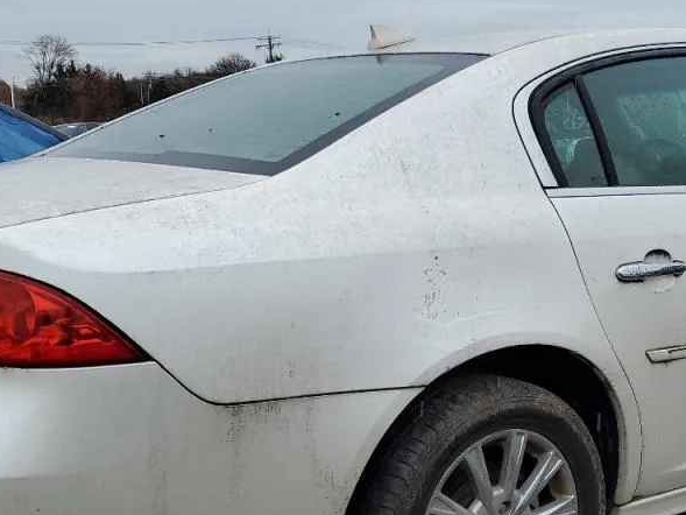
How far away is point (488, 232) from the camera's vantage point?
2603mm

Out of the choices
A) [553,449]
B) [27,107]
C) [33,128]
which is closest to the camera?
[553,449]

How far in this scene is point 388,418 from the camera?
239 cm

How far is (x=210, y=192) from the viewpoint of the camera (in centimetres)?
239

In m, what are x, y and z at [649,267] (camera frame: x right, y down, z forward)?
(0.75, 0.02, 2.83)

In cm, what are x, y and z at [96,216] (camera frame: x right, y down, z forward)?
(-46, -7, 228)

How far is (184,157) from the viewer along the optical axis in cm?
281

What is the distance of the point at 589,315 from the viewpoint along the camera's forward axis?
2.72m

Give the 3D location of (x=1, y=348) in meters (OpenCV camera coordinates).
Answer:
(-0.60, 0.17, 2.16)

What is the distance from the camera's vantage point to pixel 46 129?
21.3 feet

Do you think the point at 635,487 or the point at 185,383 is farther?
the point at 635,487

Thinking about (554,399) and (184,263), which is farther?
(554,399)

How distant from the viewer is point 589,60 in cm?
306

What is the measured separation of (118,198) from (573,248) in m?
1.03

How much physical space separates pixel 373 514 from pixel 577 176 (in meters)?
0.99

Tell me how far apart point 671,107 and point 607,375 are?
0.85 meters

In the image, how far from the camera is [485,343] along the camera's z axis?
8.26 ft

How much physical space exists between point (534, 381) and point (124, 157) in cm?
114

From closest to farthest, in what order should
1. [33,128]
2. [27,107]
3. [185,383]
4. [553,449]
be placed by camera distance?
[185,383], [553,449], [33,128], [27,107]

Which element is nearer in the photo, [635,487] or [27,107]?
[635,487]

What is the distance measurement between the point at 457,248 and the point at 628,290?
1.72 feet

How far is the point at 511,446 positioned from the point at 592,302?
40cm

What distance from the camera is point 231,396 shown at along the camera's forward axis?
2.23m
